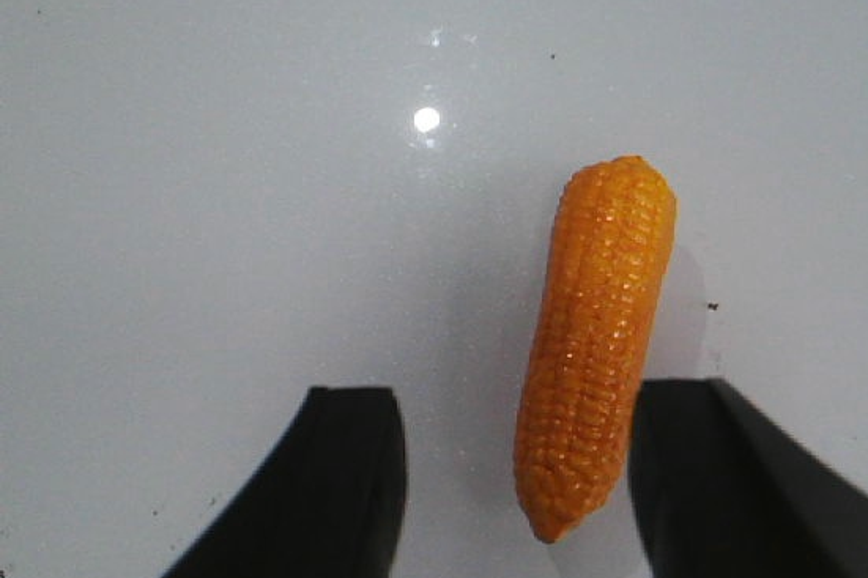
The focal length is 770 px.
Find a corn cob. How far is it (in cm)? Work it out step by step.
Location: (615, 226)
Endpoints: (555, 540), (627, 157)
Span in the image = sqrt((627 - 555)**2 + (540 - 157)**2) = 390 px
True span ~ 13.5 cm
Depth = focal length * true span / span in the image = 770 * 13.5 / 390 = 26.7 cm
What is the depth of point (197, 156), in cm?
35.7
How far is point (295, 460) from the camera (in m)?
0.092
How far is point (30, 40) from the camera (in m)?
0.396
